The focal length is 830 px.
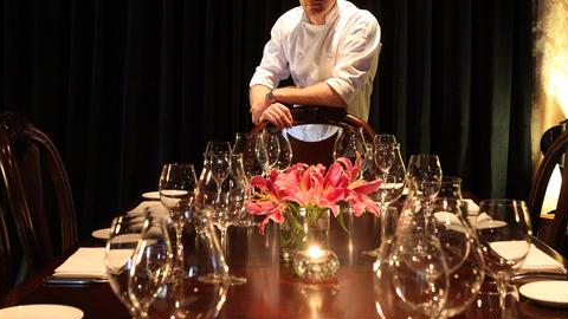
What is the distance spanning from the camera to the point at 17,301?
1.32 metres

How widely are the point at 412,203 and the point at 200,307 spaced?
376 millimetres

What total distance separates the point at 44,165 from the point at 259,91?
122cm

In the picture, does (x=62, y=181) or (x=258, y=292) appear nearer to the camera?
(x=258, y=292)

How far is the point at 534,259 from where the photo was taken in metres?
1.57

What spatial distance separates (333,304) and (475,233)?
289 mm

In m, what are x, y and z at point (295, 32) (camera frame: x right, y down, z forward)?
(0.05, -0.57, 3.74)

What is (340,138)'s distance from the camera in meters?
2.32

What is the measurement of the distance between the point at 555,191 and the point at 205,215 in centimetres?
325

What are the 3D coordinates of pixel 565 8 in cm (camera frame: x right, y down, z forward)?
(134, -72, 390)

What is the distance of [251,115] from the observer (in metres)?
3.95

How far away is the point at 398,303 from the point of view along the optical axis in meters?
0.88

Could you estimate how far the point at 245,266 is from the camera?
1573 millimetres

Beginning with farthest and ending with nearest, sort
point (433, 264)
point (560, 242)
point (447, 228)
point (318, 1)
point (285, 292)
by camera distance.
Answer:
point (318, 1) → point (560, 242) → point (285, 292) → point (447, 228) → point (433, 264)

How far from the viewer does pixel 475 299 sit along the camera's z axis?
1060mm

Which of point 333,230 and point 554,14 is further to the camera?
point 554,14

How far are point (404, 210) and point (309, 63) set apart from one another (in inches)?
107

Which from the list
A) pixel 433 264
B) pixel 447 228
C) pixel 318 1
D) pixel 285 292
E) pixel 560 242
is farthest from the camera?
pixel 318 1

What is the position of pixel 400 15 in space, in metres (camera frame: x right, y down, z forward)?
(0.55, -0.68, 3.91)

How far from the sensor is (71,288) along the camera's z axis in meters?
1.42

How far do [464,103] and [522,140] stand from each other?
33 cm

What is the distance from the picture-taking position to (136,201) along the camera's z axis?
2418mm
